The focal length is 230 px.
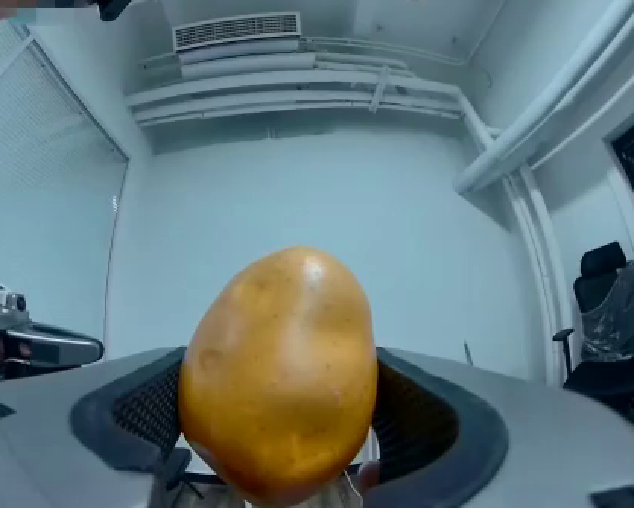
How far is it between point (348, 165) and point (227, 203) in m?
1.039

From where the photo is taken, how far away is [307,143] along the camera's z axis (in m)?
1.846

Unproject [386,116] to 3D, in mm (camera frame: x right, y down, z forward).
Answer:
(744, -1372, 2071)

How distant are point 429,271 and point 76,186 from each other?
2347 millimetres

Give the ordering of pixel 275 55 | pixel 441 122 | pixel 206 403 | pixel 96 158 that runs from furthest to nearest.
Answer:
pixel 441 122 > pixel 275 55 > pixel 96 158 > pixel 206 403

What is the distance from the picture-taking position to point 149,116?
1.316m

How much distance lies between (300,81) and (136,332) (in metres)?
2.140

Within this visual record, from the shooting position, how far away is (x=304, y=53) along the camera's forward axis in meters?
1.303

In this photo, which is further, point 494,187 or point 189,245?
point 494,187

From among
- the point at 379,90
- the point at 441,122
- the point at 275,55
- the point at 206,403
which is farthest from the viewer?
the point at 441,122

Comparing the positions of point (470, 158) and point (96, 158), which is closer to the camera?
point (96, 158)

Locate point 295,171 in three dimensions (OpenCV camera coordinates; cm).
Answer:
(-16.2, -66.4, 174.9)

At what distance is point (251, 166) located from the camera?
67.36 inches

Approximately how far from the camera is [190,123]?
1.774 m

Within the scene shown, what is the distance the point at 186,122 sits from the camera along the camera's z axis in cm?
177.7

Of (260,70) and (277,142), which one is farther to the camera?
(277,142)

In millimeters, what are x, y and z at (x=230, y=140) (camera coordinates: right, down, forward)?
(-744, -994, 1761)

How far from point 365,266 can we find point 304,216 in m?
0.562

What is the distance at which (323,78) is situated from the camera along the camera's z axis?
1.420 meters

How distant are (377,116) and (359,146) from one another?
1.671ft

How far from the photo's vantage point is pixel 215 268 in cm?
145.3

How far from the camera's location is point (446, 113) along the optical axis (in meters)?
1.826

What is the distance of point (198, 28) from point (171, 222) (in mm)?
1423
